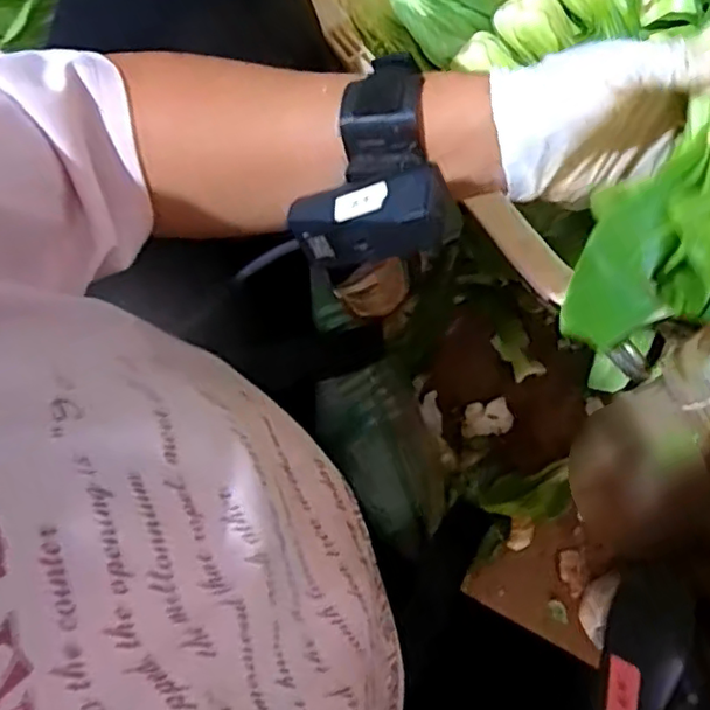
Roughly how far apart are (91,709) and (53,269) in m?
0.16

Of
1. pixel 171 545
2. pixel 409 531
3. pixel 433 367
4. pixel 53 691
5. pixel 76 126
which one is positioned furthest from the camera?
pixel 433 367

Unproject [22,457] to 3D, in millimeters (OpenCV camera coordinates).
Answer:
(-94, 26, 254)

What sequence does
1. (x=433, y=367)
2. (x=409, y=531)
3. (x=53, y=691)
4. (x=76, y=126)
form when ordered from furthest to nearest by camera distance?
(x=433, y=367)
(x=409, y=531)
(x=76, y=126)
(x=53, y=691)

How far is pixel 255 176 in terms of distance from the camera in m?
0.33

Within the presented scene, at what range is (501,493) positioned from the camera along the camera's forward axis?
73.9 cm

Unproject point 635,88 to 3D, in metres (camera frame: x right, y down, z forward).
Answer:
(0.113, -0.107, 0.246)

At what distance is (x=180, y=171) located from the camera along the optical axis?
33.3 centimetres

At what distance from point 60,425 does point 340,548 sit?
0.13 m

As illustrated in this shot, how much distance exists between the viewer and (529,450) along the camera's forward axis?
2.437 ft

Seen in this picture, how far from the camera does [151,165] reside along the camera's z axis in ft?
1.10

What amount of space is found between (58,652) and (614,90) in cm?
26.0

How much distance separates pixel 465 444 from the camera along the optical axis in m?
0.76

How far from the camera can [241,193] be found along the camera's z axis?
33.4cm

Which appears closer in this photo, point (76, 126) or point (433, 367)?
point (76, 126)

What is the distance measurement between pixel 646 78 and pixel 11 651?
27.4 cm

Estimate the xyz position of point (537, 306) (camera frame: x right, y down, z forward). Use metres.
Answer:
(0.203, -0.054, 0.734)

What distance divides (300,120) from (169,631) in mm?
200

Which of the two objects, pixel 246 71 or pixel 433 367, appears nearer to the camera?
pixel 246 71

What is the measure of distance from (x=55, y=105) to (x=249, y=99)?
0.07 metres

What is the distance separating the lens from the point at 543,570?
0.73 meters

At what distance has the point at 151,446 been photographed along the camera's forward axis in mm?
284
